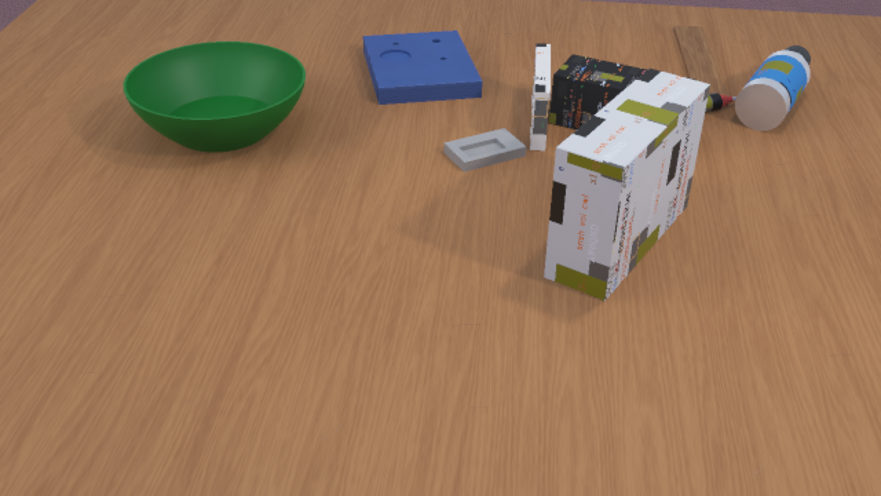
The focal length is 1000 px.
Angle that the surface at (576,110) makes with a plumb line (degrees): 0 deg
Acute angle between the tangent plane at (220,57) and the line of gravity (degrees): 25 deg
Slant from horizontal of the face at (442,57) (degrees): 0 deg
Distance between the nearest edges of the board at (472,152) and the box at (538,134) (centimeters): 1 centimeter
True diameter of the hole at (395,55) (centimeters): 3 centimeters
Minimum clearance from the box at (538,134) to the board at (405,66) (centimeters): 5 centimeters
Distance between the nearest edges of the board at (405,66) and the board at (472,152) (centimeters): 8 centimeters
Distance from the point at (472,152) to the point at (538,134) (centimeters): 6 centimeters
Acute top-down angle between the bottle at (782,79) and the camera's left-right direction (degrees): 59 deg
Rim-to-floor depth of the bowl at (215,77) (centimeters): 4 centimeters
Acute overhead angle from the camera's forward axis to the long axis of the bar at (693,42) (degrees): 3 deg
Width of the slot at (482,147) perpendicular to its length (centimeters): 2 centimeters
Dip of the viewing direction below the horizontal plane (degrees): 35 deg
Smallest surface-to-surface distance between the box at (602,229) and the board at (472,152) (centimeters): 10 centimeters
